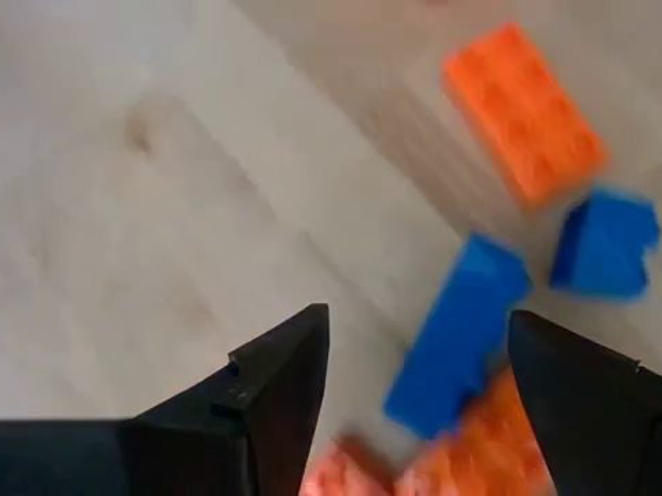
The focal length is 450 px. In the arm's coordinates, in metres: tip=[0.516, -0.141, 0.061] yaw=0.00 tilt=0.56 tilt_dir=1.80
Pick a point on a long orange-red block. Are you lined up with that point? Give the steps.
Long orange-red block: at (523, 112)
Where the gripper would land: (432, 331)
Gap right in the image: about 0.034 m
Gap up in the image: about 0.075 m
Image right, in the arm's axes = (cos(yaw), sin(yaw)) = (cos(0.00), sin(0.00)) = (1.000, 0.000)
Image up, in the arm's axes = (-sin(yaw), cos(yaw)) = (0.000, 1.000)
Move = gap right * image right + gap up * image up = 0.034 * (1.000, 0.000) + 0.075 * (0.000, 1.000) = (0.034, 0.075) m
New position = tip + move = (0.516, -0.141) + (0.034, 0.075) = (0.550, -0.066) m
Length of the move = sqrt(0.034^2 + 0.075^2) = 0.082 m
Lined up (within 0.02 m)? 0.082 >= 0.02, so no
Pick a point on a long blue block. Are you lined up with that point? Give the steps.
Long blue block: at (454, 335)
Where the gripper would land: (432, 331)
Gap right in the image: about 0.007 m
Gap up in the image: about -0.002 m
Image right, in the arm's axes = (cos(yaw), sin(yaw)) = (cos(0.00), sin(0.00)) = (1.000, 0.000)
Image up, in the arm's axes = (-sin(yaw), cos(yaw)) = (0.000, 1.000)
Move = gap right * image right + gap up * image up = 0.007 * (1.000, 0.000) + (-0.002) * (0.000, 1.000) = (0.007, -0.002) m
New position = tip + move = (0.516, -0.141) + (0.007, -0.002) = (0.523, -0.143) m
Length of the move = sqrt(0.007^2 + (-0.002)^2) = 0.007 m
Lined up (within 0.02 m)? 0.007 < 0.02, so yes
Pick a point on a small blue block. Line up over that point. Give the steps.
Small blue block: at (607, 247)
Where the gripper would land: (432, 331)
Gap right in the image: about 0.054 m
Gap up in the image: about 0.024 m
Image right, in the arm's axes = (cos(yaw), sin(yaw)) = (cos(0.00), sin(0.00)) = (1.000, 0.000)
Image up, in the arm's axes = (-sin(yaw), cos(yaw)) = (0.000, 1.000)
Move = gap right * image right + gap up * image up = 0.054 * (1.000, 0.000) + 0.024 * (0.000, 1.000) = (0.054, 0.024) m
New position = tip + move = (0.516, -0.141) + (0.054, 0.024) = (0.570, -0.117) m
Length of the move = sqrt(0.054^2 + 0.024^2) = 0.059 m
Lined up to begin with (within 0.02 m)? 0.059 >= 0.02, so no
